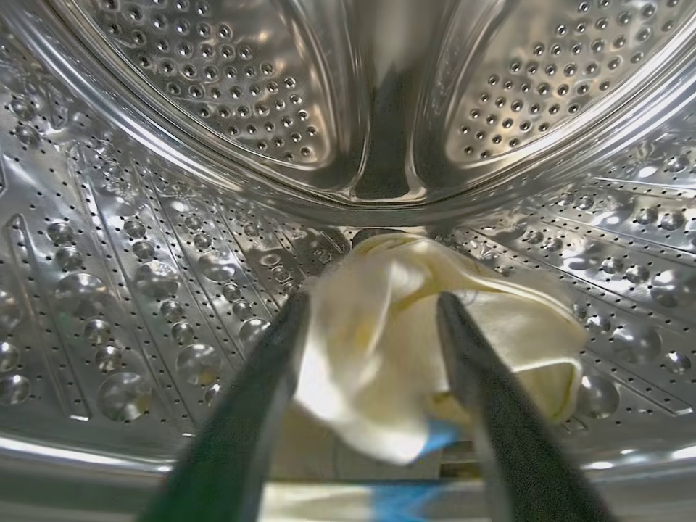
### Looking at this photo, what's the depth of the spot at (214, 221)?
25.6 cm.

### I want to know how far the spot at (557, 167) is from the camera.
25.2 cm.

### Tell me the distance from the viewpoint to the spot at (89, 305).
18.4 cm.

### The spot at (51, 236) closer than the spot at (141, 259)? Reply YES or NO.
YES.

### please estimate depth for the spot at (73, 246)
19.2 cm.

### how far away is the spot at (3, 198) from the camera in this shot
17.3 cm.

